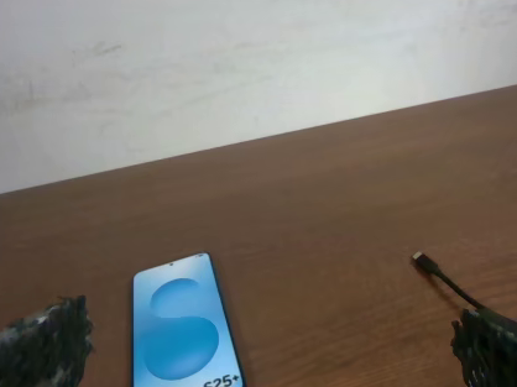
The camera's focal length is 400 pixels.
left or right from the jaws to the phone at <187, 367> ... Left.
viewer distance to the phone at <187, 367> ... 11 in.
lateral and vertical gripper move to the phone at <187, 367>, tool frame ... Left: 3 in / down: 7 in.
